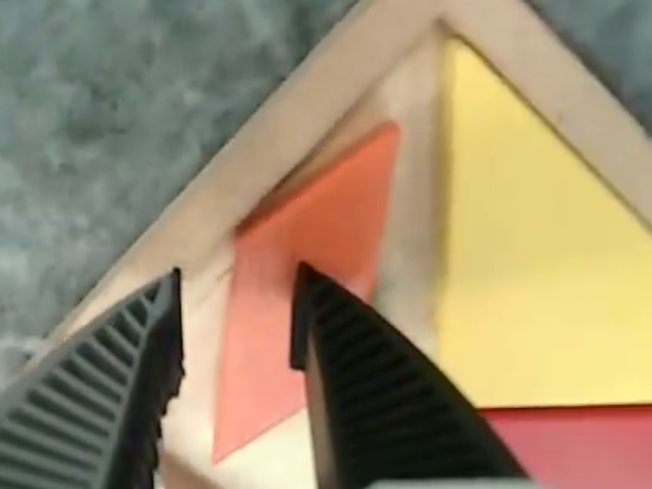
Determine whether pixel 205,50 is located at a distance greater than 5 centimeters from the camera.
Yes.
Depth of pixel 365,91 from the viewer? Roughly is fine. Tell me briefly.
About 12 centimeters from the camera.
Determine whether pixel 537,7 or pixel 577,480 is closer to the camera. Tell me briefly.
Pixel 537,7 is nearer.
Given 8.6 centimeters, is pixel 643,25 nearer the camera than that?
No.
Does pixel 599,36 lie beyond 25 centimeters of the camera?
No.
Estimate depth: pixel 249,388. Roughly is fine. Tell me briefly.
About 14 centimeters from the camera.
